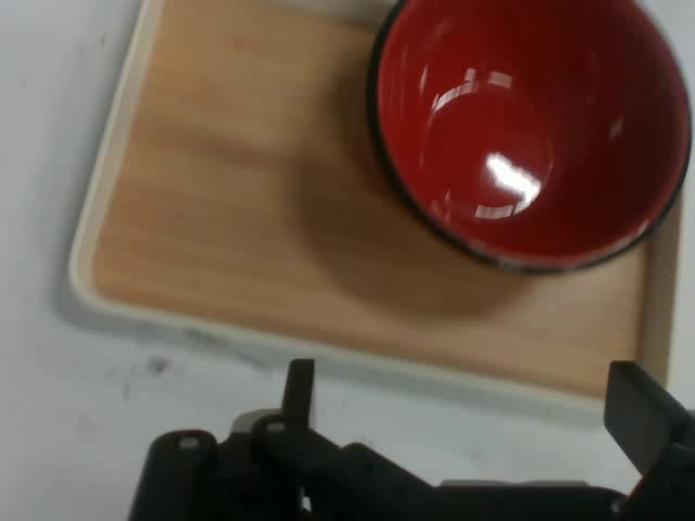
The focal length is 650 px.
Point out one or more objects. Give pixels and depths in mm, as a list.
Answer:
- tabletop [65,411]: 307 mm
- bowl [532,119]: 360 mm
- tray [261,229]: 335 mm

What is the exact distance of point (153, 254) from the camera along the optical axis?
32.5 centimetres

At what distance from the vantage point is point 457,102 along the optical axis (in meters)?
0.356

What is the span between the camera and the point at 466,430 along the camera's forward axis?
0.330m

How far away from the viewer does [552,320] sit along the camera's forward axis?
0.347 m

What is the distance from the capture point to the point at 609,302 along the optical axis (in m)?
0.353

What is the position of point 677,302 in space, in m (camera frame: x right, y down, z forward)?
(0.173, 0.023, 0.350)

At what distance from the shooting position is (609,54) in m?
0.331

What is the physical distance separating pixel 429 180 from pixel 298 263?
8.2cm

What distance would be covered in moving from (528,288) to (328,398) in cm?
12.0

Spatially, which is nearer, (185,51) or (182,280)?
(182,280)

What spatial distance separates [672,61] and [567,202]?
0.081 meters

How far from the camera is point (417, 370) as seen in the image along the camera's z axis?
0.330 m

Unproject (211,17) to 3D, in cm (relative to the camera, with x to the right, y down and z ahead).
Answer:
(-7.3, -13.0, 35.4)

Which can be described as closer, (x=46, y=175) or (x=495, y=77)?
(x=46, y=175)

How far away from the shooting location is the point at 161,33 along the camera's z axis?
13.71 inches

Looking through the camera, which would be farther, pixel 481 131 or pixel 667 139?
pixel 481 131

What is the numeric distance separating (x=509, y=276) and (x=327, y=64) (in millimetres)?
151
